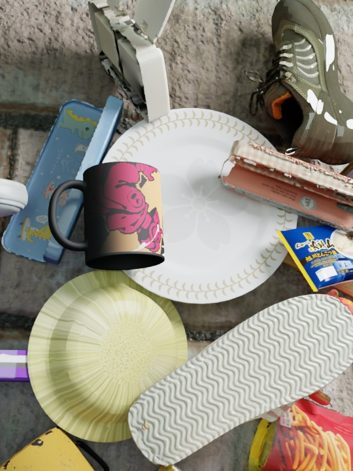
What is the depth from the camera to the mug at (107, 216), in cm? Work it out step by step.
Edge pixels: (48, 216), (162, 216)
Actual size parallel to the image plane ≈ 12.0 cm
Size in pixels = 162 − 48 = 114 px
Focal length ≈ 600 px
Depth = focal length × actual size ÷ size in pixels = 600 × 12.0 ÷ 114 = 63.2 cm
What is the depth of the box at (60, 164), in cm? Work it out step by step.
Edge pixels: (111, 95), (40, 262)
Actual size parallel to the image plane ≈ 21.0 cm
Size in pixels = √((111 − 40)² + (262 − 95)²) = 181 px
Depth = focal length × actual size ÷ size in pixels = 600 × 21.0 ÷ 181 = 69.6 cm
